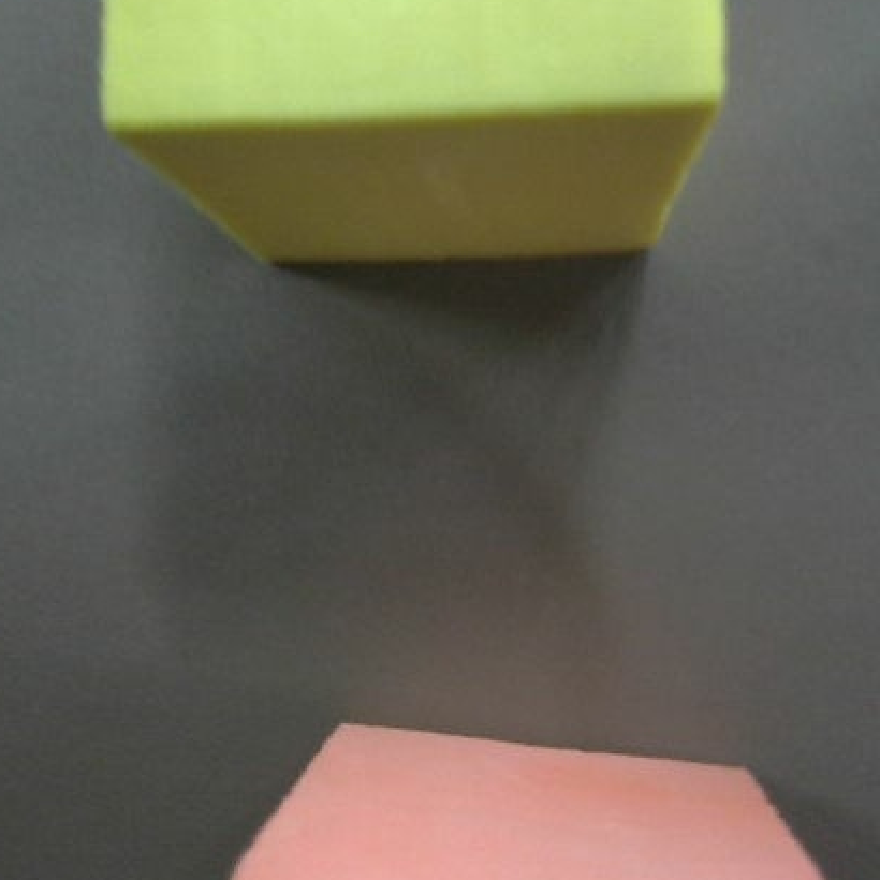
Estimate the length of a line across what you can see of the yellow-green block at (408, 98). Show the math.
Actual span ≈ 6.2 cm
Endpoints: (101, 98), (722, 98)
Apparent span = 722 − 101 = 621 px
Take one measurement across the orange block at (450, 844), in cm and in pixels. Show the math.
Actual span ≈ 6.4 cm
Endpoints: (252, 844), (801, 844)
Apparent span = 801 − 252 = 549 px
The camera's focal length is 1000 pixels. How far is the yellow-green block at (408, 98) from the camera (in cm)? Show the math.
Distance from the camera = focal length × actual span ÷ apparent span = 1000 × 6.2 ÷ 621 = 10.0 cm
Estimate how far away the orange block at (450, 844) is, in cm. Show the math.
Distance from the camera = focal length × actual span ÷ apparent span = 1000 × 6.4 ÷ 549 = 11.7 cm
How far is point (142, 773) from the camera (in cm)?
16.0
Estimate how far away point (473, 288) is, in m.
0.157
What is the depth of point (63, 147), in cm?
16.4
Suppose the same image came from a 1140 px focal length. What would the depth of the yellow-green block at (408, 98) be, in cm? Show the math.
Distance from the camera = focal length × actual span ÷ apparent span = 1140 × 6.2 ÷ 621 = 11.4 cm
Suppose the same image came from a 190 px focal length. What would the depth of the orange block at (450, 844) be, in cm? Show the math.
Distance from the camera = focal length × actual span ÷ apparent span = 190 × 6.4 ÷ 549 = 2.2 cm
